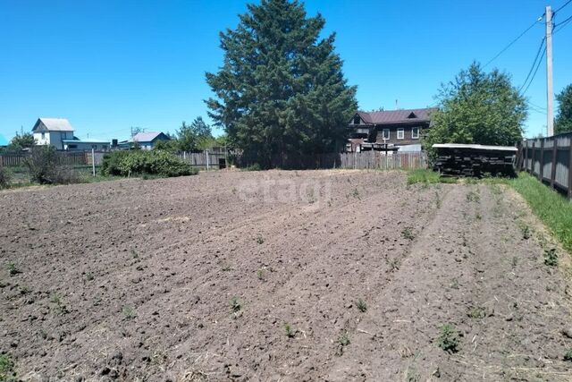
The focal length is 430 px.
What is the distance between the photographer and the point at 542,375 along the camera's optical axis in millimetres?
3279

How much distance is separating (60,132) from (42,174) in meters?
66.1

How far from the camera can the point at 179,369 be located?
11.4ft

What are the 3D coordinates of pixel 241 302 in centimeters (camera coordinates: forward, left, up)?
(472, 49, -124)

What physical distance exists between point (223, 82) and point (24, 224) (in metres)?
29.5

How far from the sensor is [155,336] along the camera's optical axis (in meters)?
4.01

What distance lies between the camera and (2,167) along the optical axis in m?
20.5

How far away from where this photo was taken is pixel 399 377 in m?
3.29

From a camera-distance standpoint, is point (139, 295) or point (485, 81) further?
point (485, 81)

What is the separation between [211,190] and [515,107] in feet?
87.4

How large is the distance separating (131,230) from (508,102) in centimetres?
3008

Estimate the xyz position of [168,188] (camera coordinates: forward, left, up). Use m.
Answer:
(18.86, 5.20, 0.12)

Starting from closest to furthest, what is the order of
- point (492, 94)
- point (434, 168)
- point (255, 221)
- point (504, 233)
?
point (504, 233)
point (255, 221)
point (434, 168)
point (492, 94)

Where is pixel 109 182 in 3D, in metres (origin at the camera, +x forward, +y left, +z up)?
(22.41, 9.28, 0.42)

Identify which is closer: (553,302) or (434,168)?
(553,302)

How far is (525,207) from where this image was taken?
10.9 metres

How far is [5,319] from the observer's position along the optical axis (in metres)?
4.55

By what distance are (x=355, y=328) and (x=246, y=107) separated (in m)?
34.7

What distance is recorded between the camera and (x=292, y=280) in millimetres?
5410

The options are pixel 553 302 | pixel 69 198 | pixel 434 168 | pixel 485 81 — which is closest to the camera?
pixel 553 302

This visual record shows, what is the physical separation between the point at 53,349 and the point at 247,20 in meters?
38.4

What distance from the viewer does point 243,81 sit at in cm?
3678
